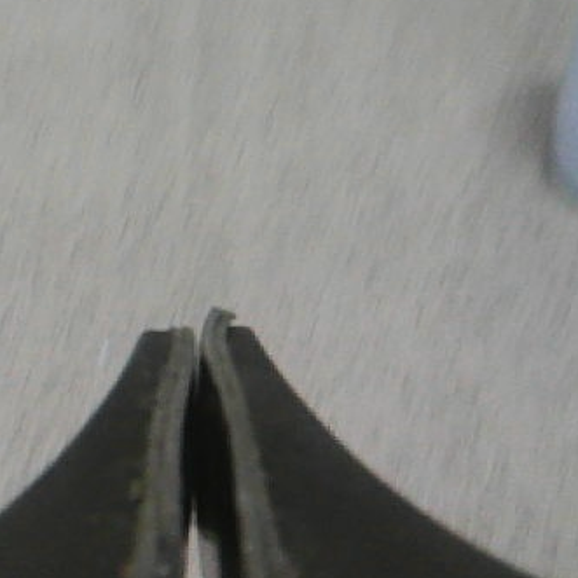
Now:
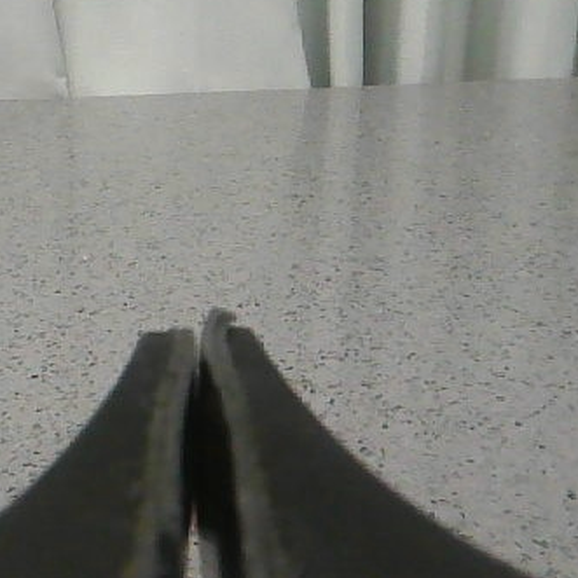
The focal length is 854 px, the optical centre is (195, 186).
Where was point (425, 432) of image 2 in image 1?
hidden
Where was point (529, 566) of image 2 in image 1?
hidden
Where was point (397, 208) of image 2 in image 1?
[237, 81]
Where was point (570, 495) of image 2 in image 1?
hidden
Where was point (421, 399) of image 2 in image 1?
hidden
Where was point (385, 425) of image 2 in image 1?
hidden
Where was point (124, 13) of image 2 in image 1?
out of view
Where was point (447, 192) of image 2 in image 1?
[288, 52]
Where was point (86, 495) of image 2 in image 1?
on the gripper
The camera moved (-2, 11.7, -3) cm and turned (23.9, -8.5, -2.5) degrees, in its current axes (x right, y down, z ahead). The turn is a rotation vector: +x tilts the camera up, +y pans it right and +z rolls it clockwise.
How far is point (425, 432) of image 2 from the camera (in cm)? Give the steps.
Match in image 1: hidden, so can't triangulate
Depth by eye: about 26.5 cm
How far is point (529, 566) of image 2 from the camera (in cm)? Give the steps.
Match in image 1: hidden, so can't triangulate
Depth by eye: about 21.3 cm
